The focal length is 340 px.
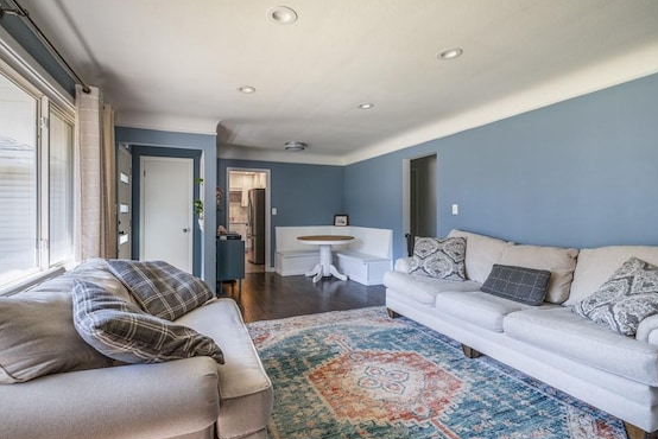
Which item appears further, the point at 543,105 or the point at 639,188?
the point at 543,105

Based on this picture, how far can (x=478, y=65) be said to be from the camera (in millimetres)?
2698

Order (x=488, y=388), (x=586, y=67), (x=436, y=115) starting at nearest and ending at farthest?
(x=488, y=388)
(x=586, y=67)
(x=436, y=115)

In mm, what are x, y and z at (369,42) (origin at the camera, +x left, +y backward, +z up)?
(-278, -2323, 1215)

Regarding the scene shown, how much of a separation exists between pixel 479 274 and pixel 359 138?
115 inches

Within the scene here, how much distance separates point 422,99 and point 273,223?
3.99 meters

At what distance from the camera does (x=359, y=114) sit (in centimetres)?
407

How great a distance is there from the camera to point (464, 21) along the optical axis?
2069 mm

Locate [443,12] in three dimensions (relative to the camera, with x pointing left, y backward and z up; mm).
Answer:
(-660, -1971, 1196)

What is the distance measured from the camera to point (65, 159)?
287cm

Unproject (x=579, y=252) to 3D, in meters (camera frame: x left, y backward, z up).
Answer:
(-2.01, -2.76, -0.26)

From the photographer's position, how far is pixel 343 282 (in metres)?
5.48

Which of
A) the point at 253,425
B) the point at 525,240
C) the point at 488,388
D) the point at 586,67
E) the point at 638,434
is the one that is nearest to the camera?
the point at 253,425

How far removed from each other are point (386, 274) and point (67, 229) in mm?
3051

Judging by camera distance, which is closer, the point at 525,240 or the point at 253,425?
the point at 253,425

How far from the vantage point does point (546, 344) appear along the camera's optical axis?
6.78 ft

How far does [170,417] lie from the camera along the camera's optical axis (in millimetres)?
1057

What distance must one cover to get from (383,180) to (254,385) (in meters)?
4.84

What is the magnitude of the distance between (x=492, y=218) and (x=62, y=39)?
4.08 metres

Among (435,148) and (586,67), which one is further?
(435,148)

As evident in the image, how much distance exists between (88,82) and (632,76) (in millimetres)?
4441

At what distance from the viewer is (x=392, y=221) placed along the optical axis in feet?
18.4

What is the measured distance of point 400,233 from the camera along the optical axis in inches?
213
